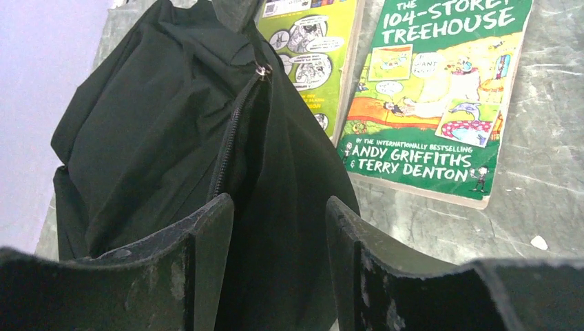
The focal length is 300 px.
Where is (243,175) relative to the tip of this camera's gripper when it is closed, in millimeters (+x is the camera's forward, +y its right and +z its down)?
(15, -20, -13)

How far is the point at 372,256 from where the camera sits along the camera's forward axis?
7.6cm

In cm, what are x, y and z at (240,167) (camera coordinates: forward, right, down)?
(16.2, -2.8, 0.0)

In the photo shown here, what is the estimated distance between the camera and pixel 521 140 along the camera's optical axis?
24.7 centimetres

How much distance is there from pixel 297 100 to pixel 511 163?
0.19 m

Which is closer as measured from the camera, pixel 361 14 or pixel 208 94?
pixel 208 94

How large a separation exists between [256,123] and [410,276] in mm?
135

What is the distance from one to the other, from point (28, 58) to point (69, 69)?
5.9 centimetres

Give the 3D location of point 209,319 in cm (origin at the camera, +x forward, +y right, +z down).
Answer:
(11.0, -3.0, 5.7)

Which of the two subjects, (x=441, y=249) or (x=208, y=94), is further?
(x=208, y=94)

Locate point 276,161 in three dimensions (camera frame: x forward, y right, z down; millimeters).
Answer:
(176, -9, -3)

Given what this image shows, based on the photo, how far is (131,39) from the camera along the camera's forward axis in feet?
1.12

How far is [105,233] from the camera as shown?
1.014ft

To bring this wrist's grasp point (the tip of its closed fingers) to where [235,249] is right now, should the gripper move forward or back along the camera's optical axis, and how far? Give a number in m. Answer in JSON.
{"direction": "forward", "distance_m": 0.021}

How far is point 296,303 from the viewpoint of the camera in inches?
7.65

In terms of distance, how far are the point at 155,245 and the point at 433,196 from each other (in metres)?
0.23

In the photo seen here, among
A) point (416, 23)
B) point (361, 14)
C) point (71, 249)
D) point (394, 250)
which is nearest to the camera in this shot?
point (394, 250)

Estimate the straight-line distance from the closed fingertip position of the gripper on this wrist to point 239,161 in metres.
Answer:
0.03

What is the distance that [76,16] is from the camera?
1.756ft

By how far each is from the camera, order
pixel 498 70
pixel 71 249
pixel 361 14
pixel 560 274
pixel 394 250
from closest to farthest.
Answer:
pixel 560 274, pixel 394 250, pixel 498 70, pixel 361 14, pixel 71 249

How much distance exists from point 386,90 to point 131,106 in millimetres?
271

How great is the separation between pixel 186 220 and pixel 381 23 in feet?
0.96

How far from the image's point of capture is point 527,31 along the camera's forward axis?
0.27 metres

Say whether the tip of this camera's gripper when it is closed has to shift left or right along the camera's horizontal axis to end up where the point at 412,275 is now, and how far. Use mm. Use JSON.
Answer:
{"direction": "right", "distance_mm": 25}

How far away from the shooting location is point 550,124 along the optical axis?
24.3 cm

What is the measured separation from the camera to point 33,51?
47.2 centimetres

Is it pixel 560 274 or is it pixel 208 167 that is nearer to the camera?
pixel 560 274
